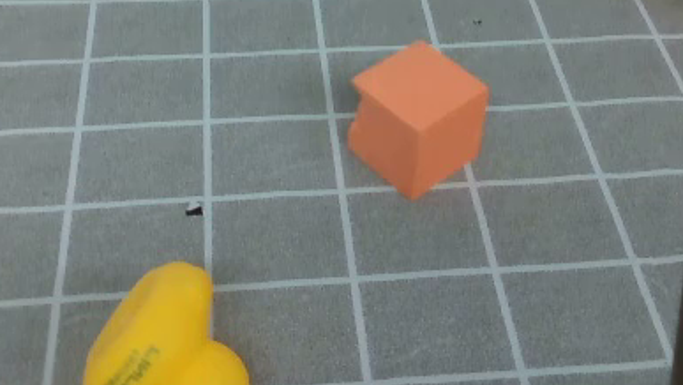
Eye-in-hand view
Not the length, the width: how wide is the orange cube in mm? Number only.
50
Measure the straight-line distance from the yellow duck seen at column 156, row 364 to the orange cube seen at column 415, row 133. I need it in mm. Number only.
120
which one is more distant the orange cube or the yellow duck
orange cube
